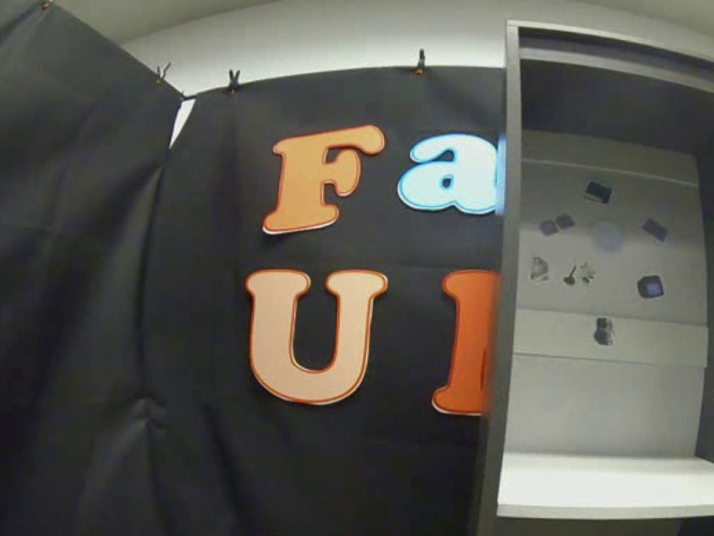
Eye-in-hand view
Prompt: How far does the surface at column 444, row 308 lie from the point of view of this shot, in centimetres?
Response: About 82.3cm.

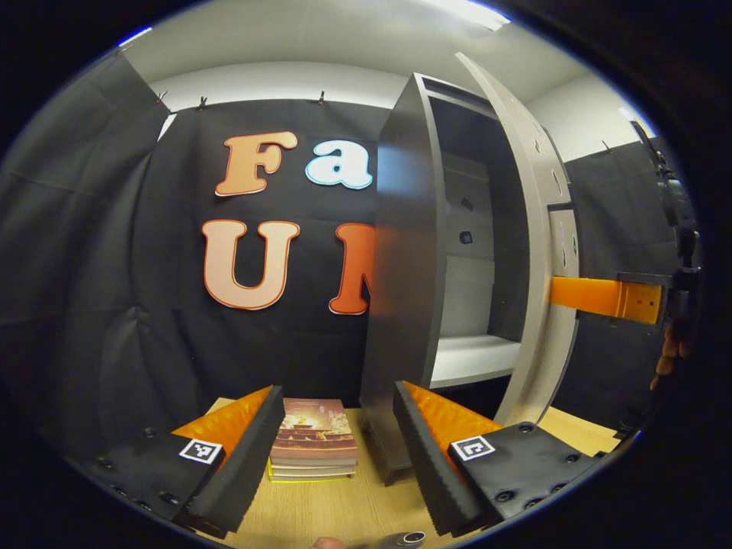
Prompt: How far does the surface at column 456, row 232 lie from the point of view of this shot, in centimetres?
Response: About 64.8cm.

